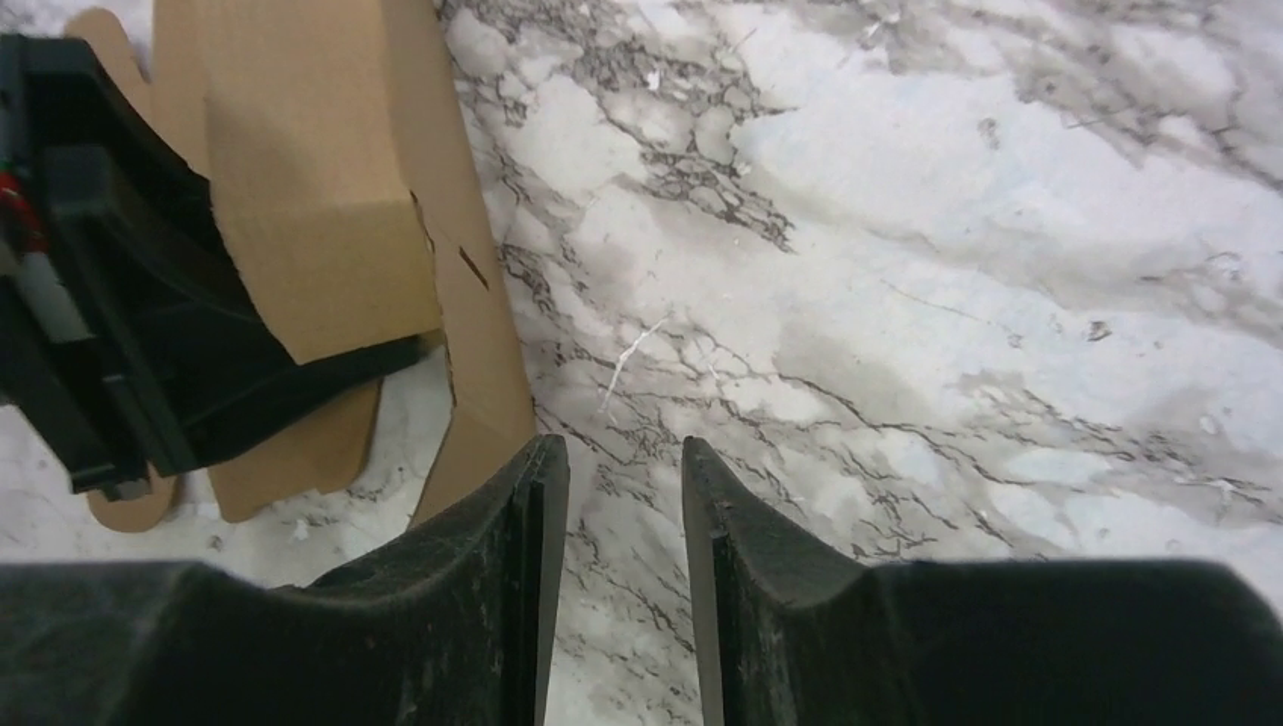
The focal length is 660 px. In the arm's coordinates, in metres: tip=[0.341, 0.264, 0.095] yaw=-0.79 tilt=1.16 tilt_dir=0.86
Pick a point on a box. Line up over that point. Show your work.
Box: pixel (309, 168)
Spot straight below the gripper: (671, 485)
Error right in the picture ≈ -0.075 m
Error up in the picture ≈ 0.069 m
Picture right, in the arm's axes = (cos(yaw), sin(yaw)) = (cos(-0.79), sin(-0.79)) = (0.704, -0.710)
Picture up, in the arm's axes = (-sin(yaw), cos(yaw)) = (0.710, 0.704)
Move = error right · picture right + error up · picture up = -0.075 · (0.704, -0.710) + 0.069 · (0.710, 0.704) = (-0.004, 0.102) m
Goal = tip + move = (0.341, 0.264) + (-0.004, 0.102) = (0.337, 0.366) m
Length of the move = √((-0.004)² + 0.102²) = 0.102 m
Lined up before the move (within 0.02 m)? 0.102 ≥ 0.02, so no
